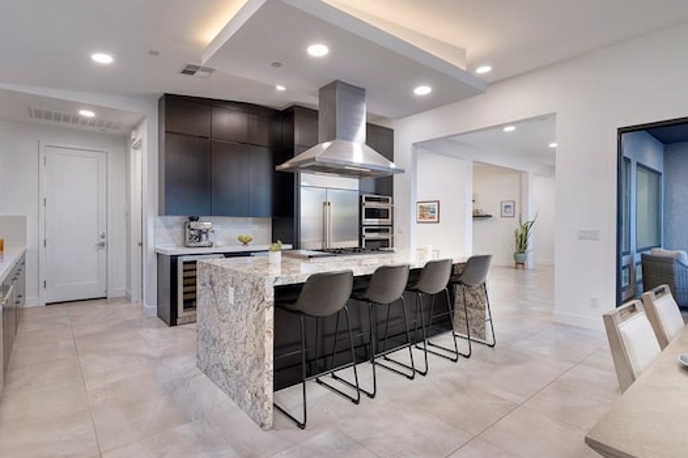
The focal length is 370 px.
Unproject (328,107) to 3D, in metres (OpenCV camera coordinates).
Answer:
(-0.16, -1.16, 3.60)

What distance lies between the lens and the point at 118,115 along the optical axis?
4752mm

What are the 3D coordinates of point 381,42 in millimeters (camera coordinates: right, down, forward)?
(273, -1411, 2859)

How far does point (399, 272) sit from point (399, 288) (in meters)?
0.13

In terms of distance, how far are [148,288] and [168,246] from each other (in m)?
0.60

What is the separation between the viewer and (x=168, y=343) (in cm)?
365

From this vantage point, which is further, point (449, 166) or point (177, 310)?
point (449, 166)

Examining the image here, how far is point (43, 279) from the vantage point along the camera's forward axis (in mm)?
5067

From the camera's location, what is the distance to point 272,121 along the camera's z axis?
5.42m

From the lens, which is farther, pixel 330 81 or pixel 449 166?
pixel 449 166

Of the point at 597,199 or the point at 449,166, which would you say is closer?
the point at 597,199

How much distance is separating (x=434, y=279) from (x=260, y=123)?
11.4 ft

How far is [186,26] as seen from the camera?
3.03 meters

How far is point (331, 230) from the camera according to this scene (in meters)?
5.48

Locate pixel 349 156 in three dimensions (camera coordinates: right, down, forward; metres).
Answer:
(0.04, -0.66, 3.40)

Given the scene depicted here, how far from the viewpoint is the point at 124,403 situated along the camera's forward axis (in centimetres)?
244

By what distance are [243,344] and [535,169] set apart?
31.9ft

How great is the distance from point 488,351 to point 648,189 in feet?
9.42

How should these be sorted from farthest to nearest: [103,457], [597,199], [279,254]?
1. [597,199]
2. [279,254]
3. [103,457]

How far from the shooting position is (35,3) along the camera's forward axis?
101 inches

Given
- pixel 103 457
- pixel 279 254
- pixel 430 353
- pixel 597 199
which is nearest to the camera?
pixel 103 457

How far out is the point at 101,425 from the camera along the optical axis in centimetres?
217

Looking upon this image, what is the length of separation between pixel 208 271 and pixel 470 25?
307cm
